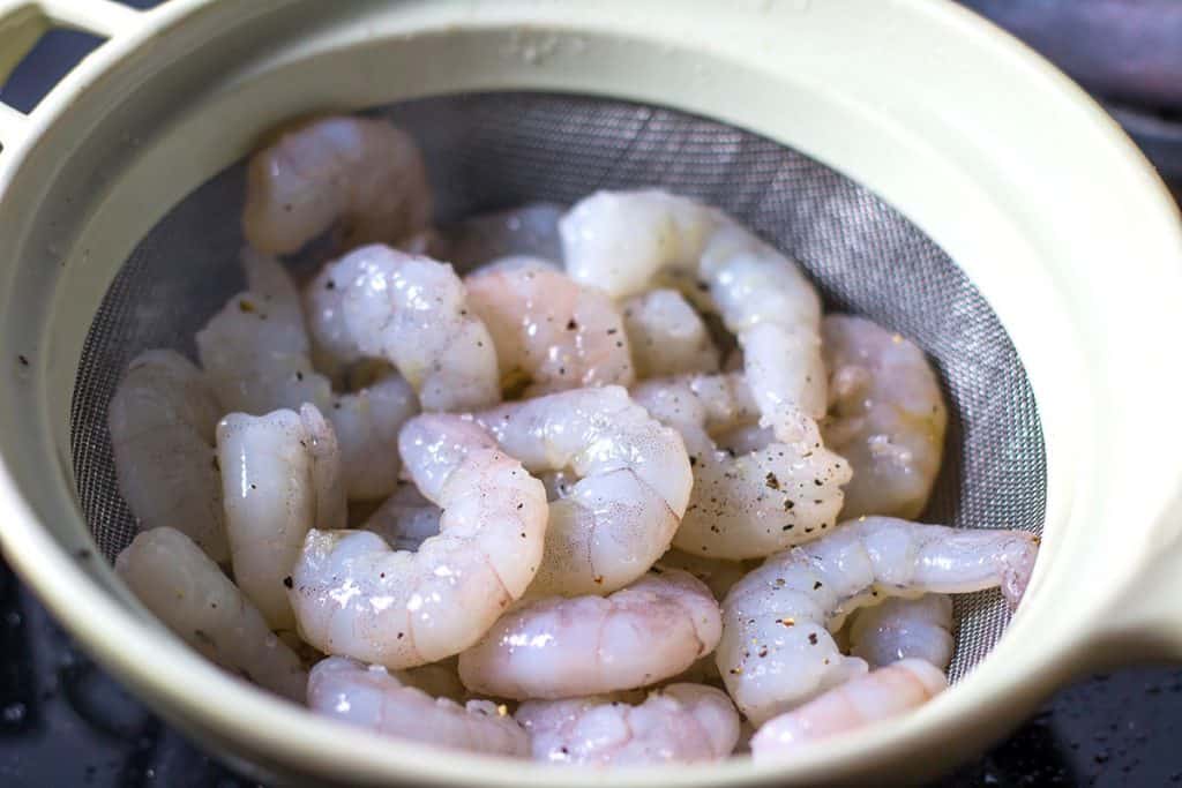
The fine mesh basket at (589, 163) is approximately 0.157 m in width.
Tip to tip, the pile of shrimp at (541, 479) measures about 0.150 m.
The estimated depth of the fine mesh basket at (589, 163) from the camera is 0.387 m.
